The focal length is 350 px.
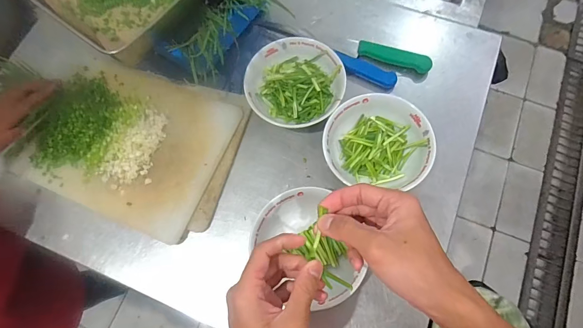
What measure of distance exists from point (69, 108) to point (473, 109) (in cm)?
63.3

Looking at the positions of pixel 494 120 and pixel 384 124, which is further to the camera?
pixel 494 120

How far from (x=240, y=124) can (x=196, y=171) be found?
10.1cm

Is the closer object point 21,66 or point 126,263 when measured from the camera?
point 126,263

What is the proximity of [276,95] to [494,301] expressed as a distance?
70.9 cm

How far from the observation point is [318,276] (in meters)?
0.32

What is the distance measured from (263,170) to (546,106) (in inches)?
55.61

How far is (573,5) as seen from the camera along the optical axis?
4.951 ft

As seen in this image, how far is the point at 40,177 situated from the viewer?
0.52m

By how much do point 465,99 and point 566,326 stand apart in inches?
47.35

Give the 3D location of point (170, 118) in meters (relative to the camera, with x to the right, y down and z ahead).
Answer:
(-0.190, -0.071, 0.544)

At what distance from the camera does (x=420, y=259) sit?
0.27 meters

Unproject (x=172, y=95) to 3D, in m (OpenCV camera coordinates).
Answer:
(-0.194, -0.111, 0.562)

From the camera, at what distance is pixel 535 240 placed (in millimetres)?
1300

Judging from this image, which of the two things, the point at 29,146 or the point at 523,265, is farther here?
the point at 523,265

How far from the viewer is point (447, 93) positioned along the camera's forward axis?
0.56 m

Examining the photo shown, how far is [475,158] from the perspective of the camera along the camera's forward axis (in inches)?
53.18

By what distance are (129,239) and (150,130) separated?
16.4cm

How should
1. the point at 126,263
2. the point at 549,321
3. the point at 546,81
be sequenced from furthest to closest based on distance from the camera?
the point at 546,81
the point at 549,321
the point at 126,263

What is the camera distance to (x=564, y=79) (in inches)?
58.71

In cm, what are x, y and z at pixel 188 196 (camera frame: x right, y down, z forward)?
(-15.1, 4.8, 50.4)

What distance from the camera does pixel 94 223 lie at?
509 mm

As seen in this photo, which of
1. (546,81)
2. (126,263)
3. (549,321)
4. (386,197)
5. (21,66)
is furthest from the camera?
(546,81)
